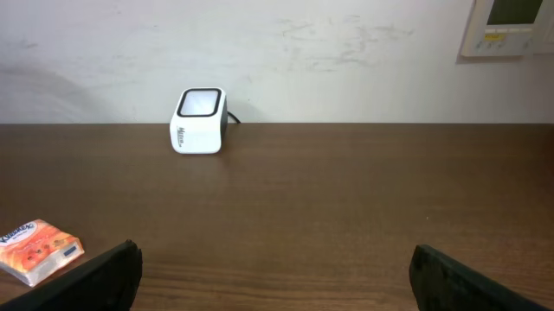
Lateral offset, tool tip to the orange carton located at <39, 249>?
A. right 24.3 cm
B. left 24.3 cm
B
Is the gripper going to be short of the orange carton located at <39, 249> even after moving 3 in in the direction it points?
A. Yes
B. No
A
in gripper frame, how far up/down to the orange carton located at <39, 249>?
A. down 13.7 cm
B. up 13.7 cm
A
